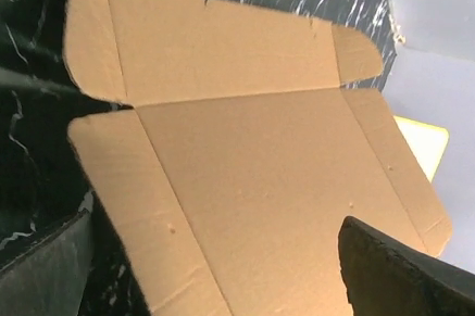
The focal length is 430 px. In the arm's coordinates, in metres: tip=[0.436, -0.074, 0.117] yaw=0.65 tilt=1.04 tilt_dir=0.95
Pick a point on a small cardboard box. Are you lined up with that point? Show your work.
Small cardboard box: at (229, 179)
Going straight down, the gripper lands at: (134, 189)
Gap right in the picture ~ 0.058 m
Gap up in the picture ~ -0.029 m (as if seen from straight overhead; perspective puts the point's pixel above the landing spot)
Picture right, in the arm's axes = (cos(yaw), sin(yaw)) = (cos(0.65), sin(0.65)) = (0.796, 0.605)
Picture up, in the arm's axes = (-sin(yaw), cos(yaw)) = (-0.605, 0.796)
Move = gap right * picture right + gap up * picture up = 0.058 * (0.796, 0.605) + (-0.029) * (-0.605, 0.796) = (0.064, 0.012) m
Goal = tip + move = (0.436, -0.074) + (0.064, 0.012) = (0.500, -0.062) m
Distance to move = sqrt(0.064**2 + 0.012**2) = 0.065 m
Lined up (within 0.02 m)? 0.065 >= 0.02, so no
